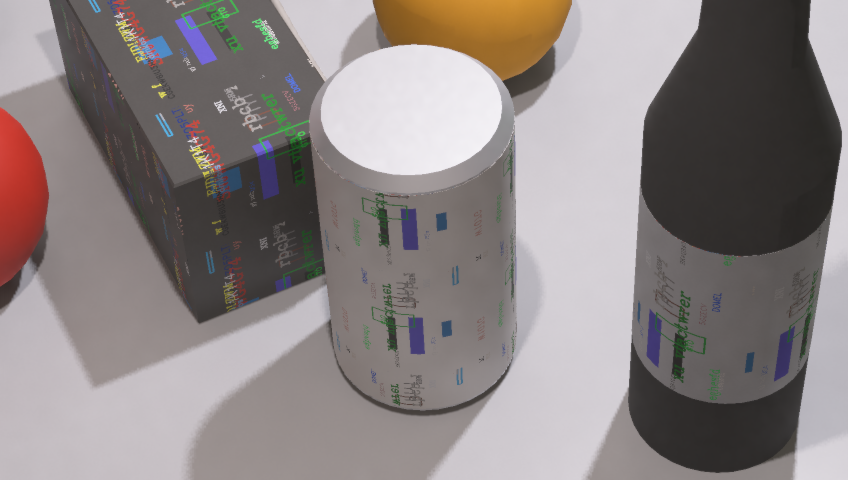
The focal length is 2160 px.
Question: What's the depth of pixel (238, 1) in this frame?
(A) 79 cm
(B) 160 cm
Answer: A

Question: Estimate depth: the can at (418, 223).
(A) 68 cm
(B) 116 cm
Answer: A

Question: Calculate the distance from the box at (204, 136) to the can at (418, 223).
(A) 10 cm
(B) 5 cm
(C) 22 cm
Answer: A

